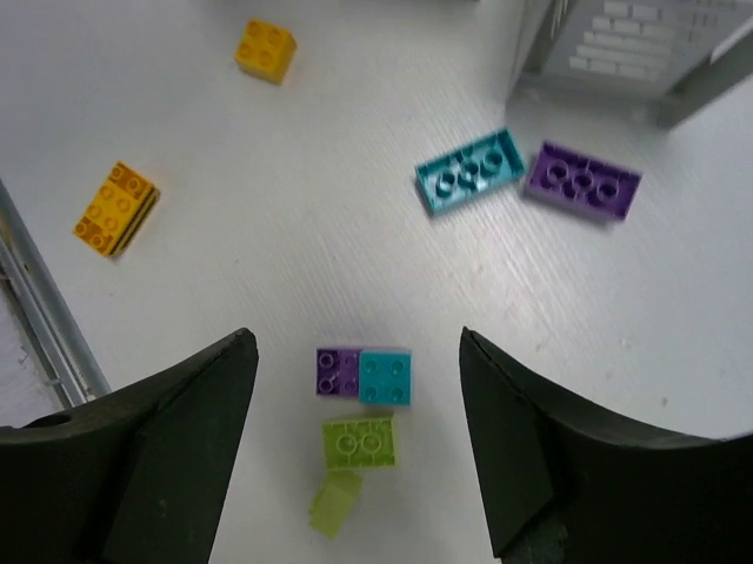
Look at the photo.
With respect to the teal square lego at (x=382, y=369), the purple lego at (x=568, y=179) is positioned to the right in the frame.
The purple lego at (x=568, y=179) is the target; the vertical direction the teal square lego at (x=382, y=369) needs to travel in the image is up.
